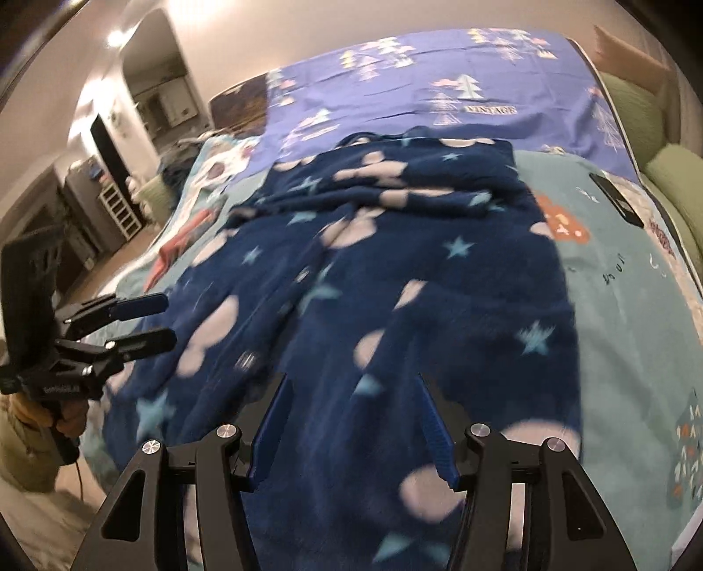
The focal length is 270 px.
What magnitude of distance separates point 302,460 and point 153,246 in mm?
1180

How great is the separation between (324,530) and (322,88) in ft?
4.396

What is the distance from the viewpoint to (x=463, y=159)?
26.0 centimetres

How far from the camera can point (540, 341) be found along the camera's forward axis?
124 millimetres

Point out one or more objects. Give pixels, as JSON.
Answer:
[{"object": "teal printed sheet", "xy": [628, 308]}, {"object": "dark phone", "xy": [615, 200]}]

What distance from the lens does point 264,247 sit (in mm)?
269

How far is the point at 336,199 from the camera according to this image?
0.957 ft

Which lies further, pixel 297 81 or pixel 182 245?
pixel 297 81

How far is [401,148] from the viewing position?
32.4cm

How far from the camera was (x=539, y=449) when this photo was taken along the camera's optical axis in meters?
0.063

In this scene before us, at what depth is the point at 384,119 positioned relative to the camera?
0.702m

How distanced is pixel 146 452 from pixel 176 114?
4180 millimetres

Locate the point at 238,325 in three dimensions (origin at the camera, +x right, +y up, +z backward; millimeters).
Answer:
(-87, -14, -194)

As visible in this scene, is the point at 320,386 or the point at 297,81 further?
the point at 297,81

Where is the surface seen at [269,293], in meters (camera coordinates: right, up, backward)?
(-0.065, 0.011, -0.206)

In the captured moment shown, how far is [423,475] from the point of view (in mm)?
101

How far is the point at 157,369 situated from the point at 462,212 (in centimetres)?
30.2

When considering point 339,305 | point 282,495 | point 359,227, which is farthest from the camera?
point 359,227
